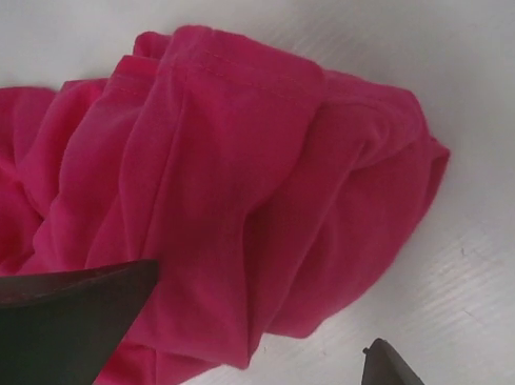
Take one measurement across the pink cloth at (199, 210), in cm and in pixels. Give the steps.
True span ≈ 17.2 cm
Endpoints: (138, 38), (251, 353)
Span in pixels = √((251 − 138)² + (353 − 38)²) = 335 px
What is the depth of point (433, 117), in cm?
20.7
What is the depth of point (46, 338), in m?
0.089
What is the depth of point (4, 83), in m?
0.236
